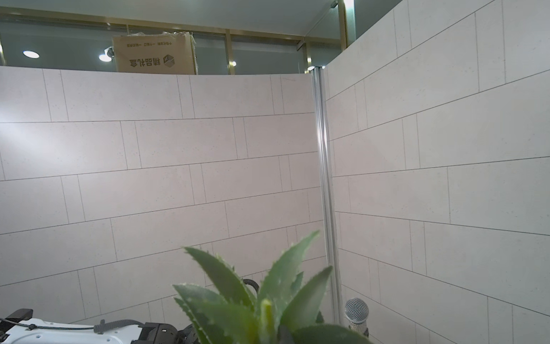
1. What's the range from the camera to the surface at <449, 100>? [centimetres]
52
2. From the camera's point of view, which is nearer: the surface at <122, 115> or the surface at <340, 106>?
surface at <122, 115>
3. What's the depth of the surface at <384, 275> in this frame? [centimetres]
71
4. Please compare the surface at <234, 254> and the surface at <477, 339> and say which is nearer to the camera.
surface at <477, 339>
